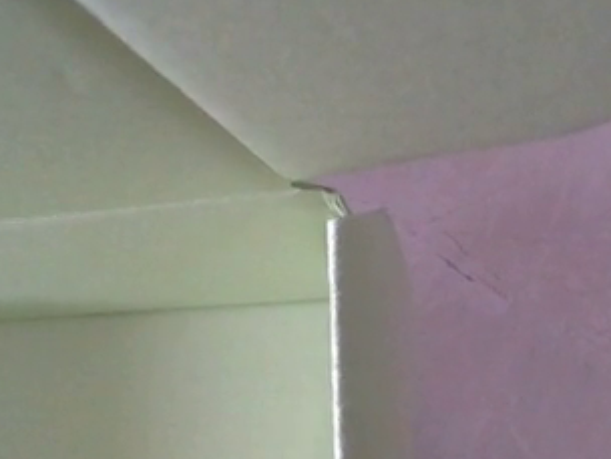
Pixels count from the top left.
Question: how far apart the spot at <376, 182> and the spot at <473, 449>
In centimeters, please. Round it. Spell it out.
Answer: six centimetres

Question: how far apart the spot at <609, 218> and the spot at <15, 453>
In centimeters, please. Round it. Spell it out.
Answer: fourteen centimetres

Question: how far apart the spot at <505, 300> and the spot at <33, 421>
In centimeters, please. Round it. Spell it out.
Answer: ten centimetres

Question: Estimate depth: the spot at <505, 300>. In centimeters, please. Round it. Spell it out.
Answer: seventeen centimetres

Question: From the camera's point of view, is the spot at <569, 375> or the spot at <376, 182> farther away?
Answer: the spot at <376, 182>

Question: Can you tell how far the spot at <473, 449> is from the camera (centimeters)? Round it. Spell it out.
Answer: fifteen centimetres

